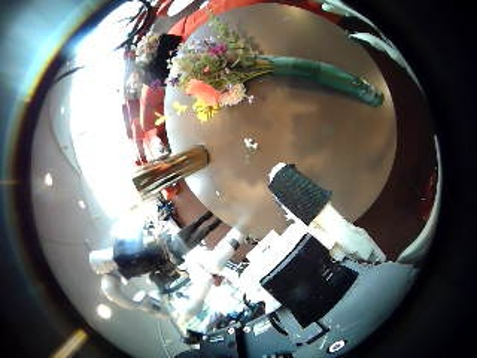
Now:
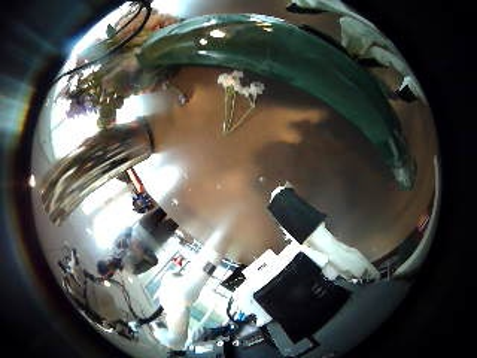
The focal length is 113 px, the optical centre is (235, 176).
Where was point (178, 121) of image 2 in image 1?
[227, 151]
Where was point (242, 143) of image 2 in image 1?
[253, 160]
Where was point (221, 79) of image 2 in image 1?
[245, 141]
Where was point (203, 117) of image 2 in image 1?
[239, 151]
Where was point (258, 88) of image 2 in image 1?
[256, 145]
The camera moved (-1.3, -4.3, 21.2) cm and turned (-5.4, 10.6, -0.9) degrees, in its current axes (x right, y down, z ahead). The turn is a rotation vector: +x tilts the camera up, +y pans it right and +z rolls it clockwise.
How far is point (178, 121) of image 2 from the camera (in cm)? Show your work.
In image 1: (227, 151)
Lens distortion: too large to triangulate
Depth by eye ≈ 13.1 cm
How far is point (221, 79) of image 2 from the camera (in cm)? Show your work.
In image 1: (245, 141)
Lens distortion: too large to triangulate
Depth by eye ≈ 7.3 cm
